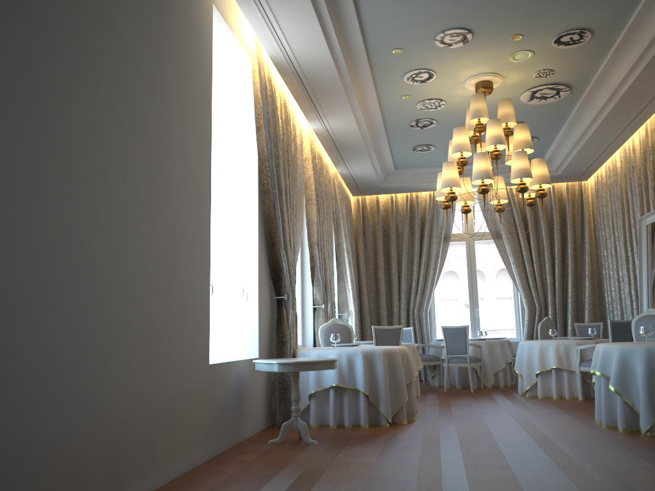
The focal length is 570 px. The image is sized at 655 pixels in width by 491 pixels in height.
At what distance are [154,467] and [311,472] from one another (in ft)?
3.62

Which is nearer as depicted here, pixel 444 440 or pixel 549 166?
pixel 444 440

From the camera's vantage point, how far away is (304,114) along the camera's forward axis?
7.98 m

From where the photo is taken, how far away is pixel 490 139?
6.95 meters

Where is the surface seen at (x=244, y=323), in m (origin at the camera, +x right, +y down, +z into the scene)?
(-0.91, 0.85, 6.17)

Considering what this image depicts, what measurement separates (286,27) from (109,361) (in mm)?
3851

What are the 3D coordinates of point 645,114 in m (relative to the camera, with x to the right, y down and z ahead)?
(4.64, -1.91, 8.26)

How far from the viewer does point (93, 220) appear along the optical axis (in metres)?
3.22

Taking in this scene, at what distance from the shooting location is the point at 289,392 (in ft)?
20.5

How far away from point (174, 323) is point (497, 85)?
5.64 metres

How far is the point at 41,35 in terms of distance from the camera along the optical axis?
285 cm

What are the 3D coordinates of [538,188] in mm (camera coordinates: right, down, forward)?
(2705, -733, 7259)

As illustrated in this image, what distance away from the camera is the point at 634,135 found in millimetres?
9386

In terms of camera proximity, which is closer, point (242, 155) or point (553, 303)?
point (242, 155)

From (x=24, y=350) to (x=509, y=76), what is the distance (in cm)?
676

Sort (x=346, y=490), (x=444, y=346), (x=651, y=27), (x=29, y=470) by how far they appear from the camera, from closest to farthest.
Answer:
1. (x=29, y=470)
2. (x=346, y=490)
3. (x=651, y=27)
4. (x=444, y=346)

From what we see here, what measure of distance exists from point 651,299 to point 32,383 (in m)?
8.18

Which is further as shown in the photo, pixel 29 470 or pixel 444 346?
pixel 444 346

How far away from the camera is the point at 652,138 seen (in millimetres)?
8715

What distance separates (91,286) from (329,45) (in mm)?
4068

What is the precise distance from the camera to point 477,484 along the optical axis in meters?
3.69

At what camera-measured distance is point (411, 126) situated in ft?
30.1

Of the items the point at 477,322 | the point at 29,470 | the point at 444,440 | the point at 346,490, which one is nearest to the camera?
the point at 29,470
